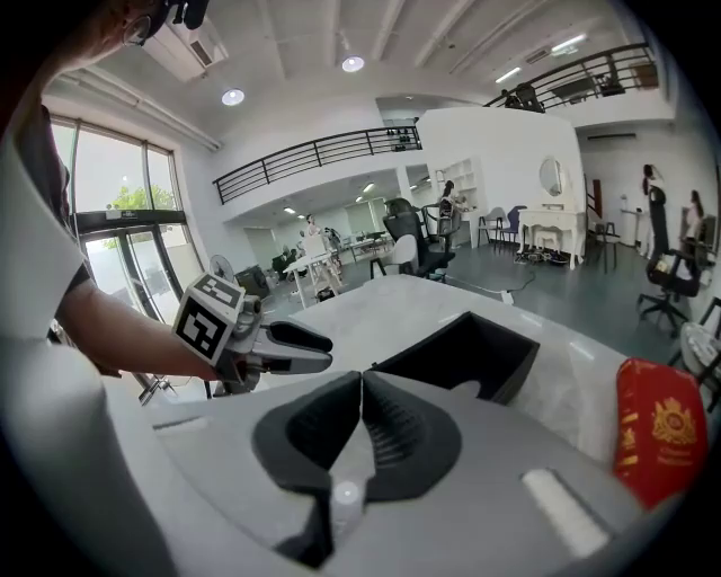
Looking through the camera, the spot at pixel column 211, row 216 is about 341 centimetres away.
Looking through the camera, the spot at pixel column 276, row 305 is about 325 centimetres away.
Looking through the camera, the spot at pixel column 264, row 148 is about 361 centimetres away.
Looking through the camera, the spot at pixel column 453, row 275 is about 235 centimetres away.
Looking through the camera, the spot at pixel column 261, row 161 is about 370 centimetres away.
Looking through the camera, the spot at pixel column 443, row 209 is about 315 centimetres away.
